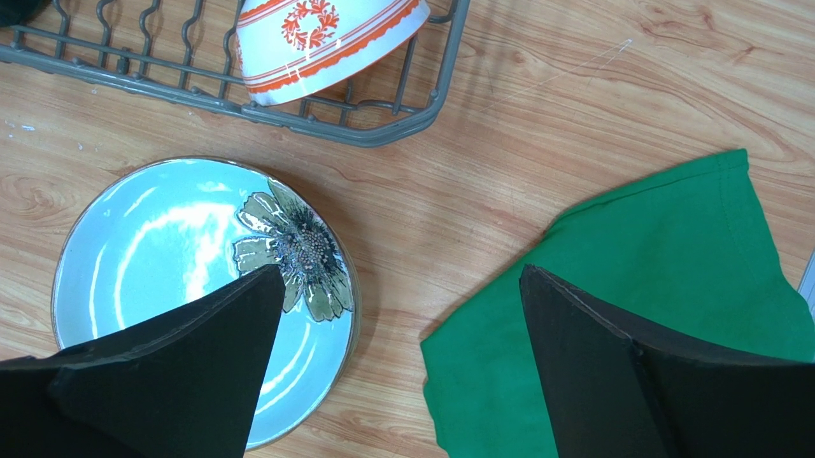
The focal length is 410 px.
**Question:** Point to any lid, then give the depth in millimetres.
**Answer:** lid not visible

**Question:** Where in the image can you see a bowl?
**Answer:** (321, 39)

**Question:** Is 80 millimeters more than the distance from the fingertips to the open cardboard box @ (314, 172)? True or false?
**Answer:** not found

